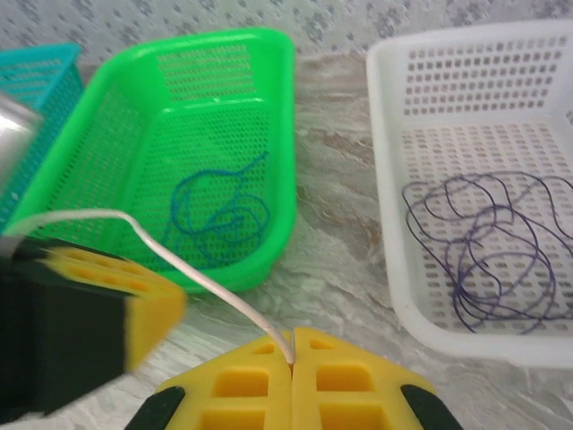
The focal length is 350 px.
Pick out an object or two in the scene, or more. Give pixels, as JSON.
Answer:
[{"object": "dark cable", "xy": [483, 242]}, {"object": "blue cable", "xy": [219, 210]}, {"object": "whitish cable", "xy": [192, 273]}]

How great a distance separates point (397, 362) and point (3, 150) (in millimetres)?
299

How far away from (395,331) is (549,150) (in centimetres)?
28.2

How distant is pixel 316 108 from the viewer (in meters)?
0.504

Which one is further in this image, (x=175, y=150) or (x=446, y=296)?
(x=175, y=150)

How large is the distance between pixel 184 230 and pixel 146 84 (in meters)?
0.247

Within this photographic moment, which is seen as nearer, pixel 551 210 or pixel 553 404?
pixel 553 404

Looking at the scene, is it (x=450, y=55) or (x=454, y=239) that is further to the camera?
(x=450, y=55)

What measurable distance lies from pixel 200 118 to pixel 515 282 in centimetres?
44.4

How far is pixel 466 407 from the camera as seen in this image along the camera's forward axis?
270mm

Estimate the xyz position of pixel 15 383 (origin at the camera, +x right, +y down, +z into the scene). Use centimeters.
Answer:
(-10.3, 6.4, 13.1)

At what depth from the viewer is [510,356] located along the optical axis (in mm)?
193

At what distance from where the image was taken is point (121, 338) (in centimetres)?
14.4

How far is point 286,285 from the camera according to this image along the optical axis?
1.150 feet

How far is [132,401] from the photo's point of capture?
1.004 ft

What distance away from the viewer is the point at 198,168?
1.499ft

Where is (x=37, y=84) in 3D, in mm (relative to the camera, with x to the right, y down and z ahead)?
(-392, -205, 541)

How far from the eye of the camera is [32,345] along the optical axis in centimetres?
13.1
